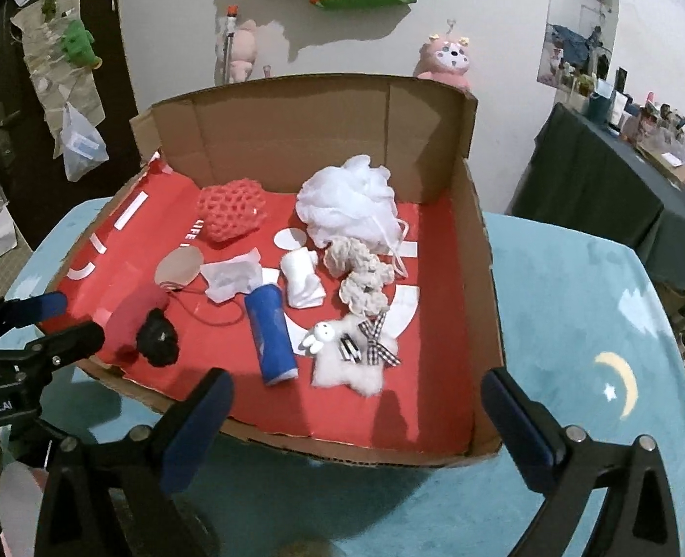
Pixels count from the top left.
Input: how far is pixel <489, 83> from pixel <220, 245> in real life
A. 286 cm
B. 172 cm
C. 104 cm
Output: C
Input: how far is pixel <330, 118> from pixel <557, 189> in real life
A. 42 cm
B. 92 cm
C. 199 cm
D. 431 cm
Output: B
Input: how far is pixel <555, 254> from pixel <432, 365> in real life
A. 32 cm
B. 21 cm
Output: B
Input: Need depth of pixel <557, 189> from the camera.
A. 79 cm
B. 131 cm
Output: A
